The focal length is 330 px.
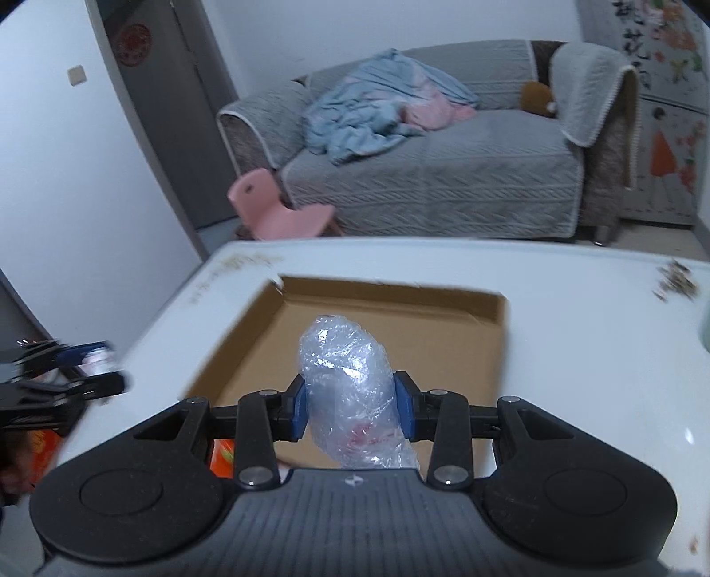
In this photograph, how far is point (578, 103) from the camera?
68.7 centimetres

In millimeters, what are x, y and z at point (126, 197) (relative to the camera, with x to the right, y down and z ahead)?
(-1009, -474, 1160)

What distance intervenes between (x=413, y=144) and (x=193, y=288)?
0.934 meters

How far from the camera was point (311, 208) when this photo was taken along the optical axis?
4.339 ft

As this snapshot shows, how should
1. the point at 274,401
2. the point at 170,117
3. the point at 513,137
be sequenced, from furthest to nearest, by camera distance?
the point at 170,117
the point at 513,137
the point at 274,401

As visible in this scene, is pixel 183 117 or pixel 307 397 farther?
pixel 183 117

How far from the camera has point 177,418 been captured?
0.265 ft

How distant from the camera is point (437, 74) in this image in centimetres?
122.2

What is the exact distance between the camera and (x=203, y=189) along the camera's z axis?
2121 mm

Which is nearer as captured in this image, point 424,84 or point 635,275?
point 635,275

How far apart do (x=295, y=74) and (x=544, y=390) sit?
198.7 cm

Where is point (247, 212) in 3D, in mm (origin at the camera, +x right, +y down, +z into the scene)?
(-393, -340, 1155)

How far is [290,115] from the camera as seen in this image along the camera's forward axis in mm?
1349

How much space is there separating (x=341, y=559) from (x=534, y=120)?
143.0 centimetres

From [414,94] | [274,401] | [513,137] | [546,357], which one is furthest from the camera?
[414,94]

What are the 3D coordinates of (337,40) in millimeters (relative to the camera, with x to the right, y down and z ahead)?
(-81, -1411, 1346)

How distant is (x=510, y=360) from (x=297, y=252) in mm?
417

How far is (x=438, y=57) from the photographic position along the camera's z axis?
1198 millimetres

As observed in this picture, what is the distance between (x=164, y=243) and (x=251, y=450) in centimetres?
162.6

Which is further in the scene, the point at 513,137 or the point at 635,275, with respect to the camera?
the point at 513,137

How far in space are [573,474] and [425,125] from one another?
136.5 cm

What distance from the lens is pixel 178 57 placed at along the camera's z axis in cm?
142.6

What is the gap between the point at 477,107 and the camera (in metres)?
1.249
